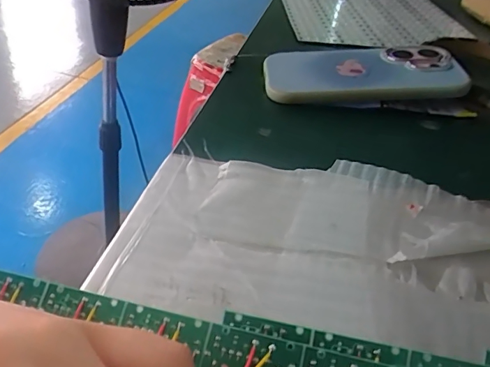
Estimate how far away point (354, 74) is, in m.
0.392
